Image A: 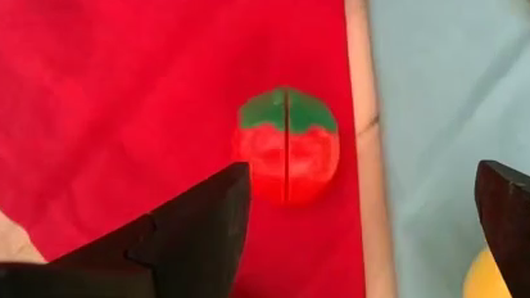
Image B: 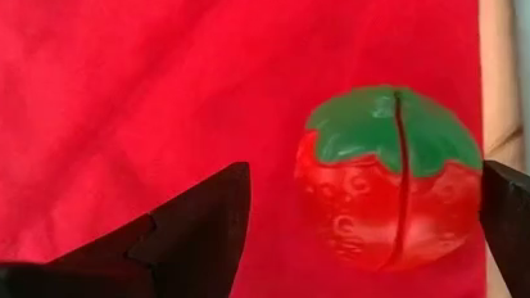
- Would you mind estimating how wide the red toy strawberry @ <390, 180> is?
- 0.040 m
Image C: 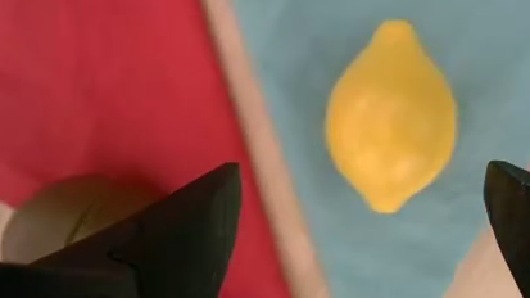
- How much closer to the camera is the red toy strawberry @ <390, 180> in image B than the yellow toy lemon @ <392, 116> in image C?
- 0.044 m
